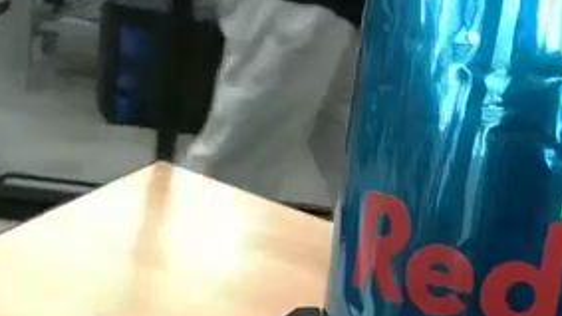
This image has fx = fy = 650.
<question>Distance of point <390, 297> relative to point <147, 94> (millimetres)? Tell me briefly.</question>
<answer>Roughly 2613 mm.</answer>
<question>Distance of point <221, 307> relative to point <410, 209> (millimetres)? Tell me briefly.</question>
<answer>Roughly 153 mm.</answer>
<question>Distance of point <106, 132> relative to point <265, 249> (millimetres)? Tell me briefly.</question>
<answer>Roughly 2390 mm.</answer>
<question>what is distance of point <265, 249> to the camera
Use millimetres. Tell me briefly.</question>
<answer>Looks like 254 mm.</answer>
<question>Tell me how far into the scene point <390, 297> sits, measured from the camera. Use millimetres. Tell me briefly.</question>
<answer>Somewhere near 74 mm.</answer>
<question>Is point <221, 307> nearer to the camera than point <106, 132>, or the other way round? Answer in a sentence.</question>
<answer>That would be point <221, 307>.</answer>
<question>How much distance separates the camera from point <100, 120> (millimetres)? Tell me briefly.</question>
<answer>Looks like 2650 mm.</answer>
